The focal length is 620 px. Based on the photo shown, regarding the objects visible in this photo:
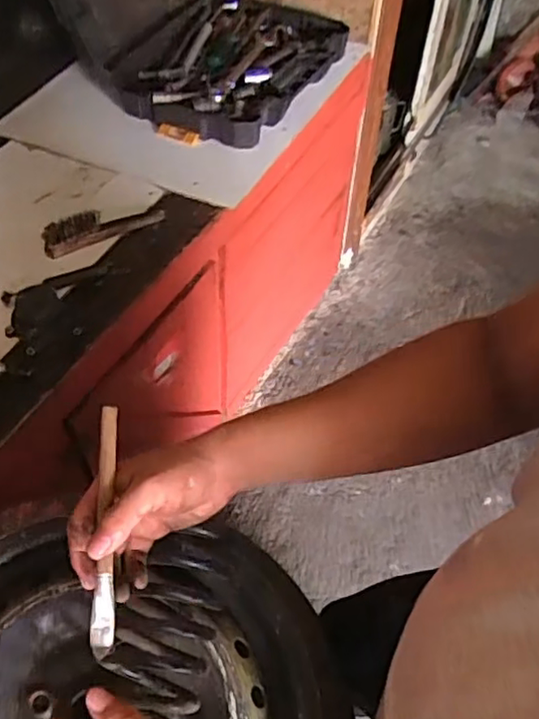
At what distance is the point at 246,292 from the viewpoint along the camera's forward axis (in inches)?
57.44

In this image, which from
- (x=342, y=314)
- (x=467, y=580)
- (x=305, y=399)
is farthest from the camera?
(x=342, y=314)

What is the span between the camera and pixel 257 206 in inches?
49.70

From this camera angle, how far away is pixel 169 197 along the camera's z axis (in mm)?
1151

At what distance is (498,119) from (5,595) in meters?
2.352

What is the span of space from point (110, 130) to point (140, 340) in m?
0.471

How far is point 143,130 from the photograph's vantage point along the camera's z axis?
1265mm

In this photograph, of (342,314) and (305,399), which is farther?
(342,314)

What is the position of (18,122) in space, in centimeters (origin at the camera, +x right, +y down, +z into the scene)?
(-50.8, -45.0, 125.6)

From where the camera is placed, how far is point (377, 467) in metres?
0.463

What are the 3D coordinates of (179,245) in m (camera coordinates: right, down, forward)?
(-0.163, -0.178, 1.079)

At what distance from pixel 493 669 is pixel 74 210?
1.030 m

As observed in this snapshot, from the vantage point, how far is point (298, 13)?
1442 mm

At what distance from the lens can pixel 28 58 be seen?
4.470 feet

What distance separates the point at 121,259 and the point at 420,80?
1.437 m

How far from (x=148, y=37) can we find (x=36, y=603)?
121.2 cm

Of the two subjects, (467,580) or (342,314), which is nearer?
(467,580)

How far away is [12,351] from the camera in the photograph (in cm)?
86.4

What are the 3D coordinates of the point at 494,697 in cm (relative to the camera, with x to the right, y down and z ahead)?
(10.7, 16.7, 29.1)

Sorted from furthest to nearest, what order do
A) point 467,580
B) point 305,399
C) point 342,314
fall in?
point 342,314 > point 305,399 > point 467,580

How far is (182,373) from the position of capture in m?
1.200

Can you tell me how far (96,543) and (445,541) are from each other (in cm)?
131.3
